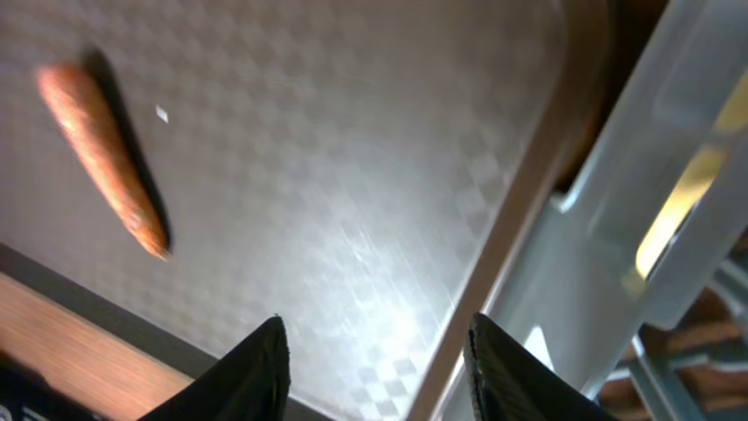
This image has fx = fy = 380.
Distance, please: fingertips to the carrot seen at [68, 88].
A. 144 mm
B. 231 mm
B.
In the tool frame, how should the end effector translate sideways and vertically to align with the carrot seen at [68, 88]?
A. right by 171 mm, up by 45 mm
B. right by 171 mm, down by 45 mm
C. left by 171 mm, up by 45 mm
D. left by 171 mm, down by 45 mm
C.
